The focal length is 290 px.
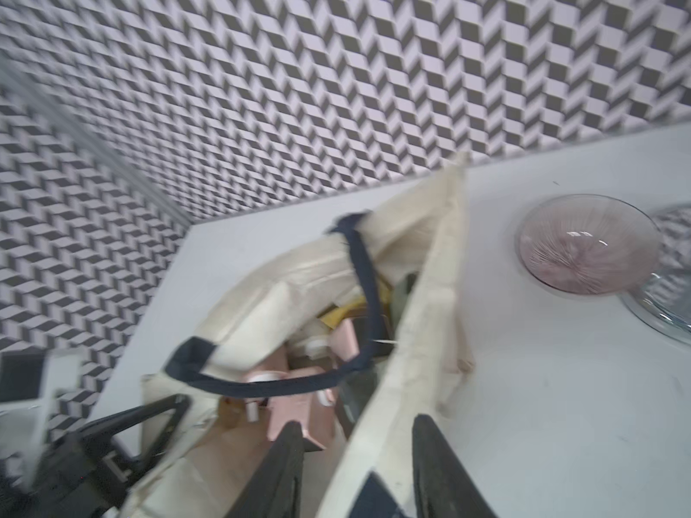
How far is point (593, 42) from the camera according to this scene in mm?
366

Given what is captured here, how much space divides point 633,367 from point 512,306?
107 mm

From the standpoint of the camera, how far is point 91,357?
24.37 inches

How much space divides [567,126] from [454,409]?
39.8 cm

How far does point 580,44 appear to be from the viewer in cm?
36.8

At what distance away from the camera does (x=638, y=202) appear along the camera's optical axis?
14.97 inches

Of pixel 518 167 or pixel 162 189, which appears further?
pixel 162 189

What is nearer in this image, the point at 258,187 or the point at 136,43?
the point at 136,43

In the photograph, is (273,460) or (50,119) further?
(50,119)

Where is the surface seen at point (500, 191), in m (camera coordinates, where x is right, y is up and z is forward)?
(0.228, 0.093, 0.453)

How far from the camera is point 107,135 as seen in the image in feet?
1.98

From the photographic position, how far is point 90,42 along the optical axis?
0.44 meters

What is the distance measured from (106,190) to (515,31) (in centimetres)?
83.9

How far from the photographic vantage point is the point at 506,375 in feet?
1.05

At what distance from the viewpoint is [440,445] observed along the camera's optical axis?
81mm

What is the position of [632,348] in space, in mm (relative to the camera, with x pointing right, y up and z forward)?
(275, -81, 303)

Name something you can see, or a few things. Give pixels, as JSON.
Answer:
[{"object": "pink ribbed glass bowl", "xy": [584, 244]}]

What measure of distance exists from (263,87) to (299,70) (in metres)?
0.07
